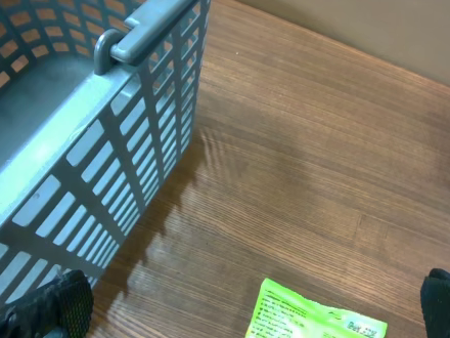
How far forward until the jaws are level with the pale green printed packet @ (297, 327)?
approx. 166 mm

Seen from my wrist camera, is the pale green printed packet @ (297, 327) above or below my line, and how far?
down 224 mm

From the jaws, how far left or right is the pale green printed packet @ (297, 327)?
right 41 mm

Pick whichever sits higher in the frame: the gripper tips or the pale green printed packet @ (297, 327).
the gripper tips

